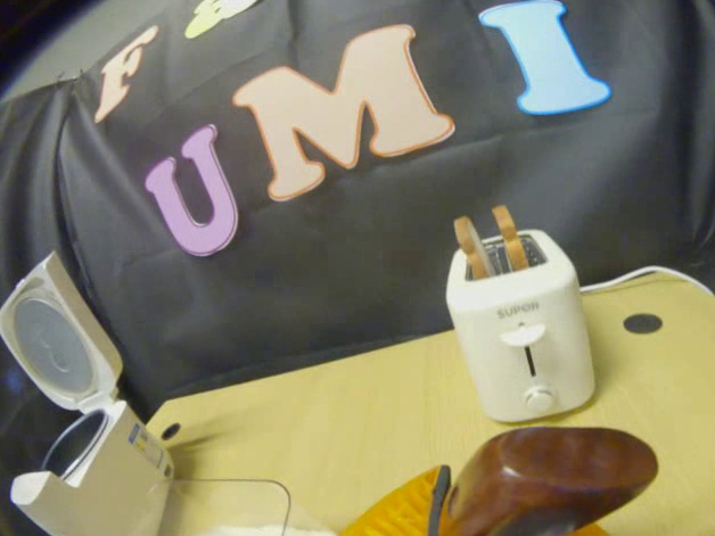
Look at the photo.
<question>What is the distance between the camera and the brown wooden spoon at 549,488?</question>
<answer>45 mm</answer>
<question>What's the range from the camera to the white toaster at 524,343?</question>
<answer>259 mm</answer>
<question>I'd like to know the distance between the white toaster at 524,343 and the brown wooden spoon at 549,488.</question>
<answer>238 mm</answer>
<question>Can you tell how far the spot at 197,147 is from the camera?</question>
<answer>673 mm</answer>
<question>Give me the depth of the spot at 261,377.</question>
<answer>792 mm</answer>
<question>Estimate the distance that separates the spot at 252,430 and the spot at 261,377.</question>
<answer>303 mm</answer>
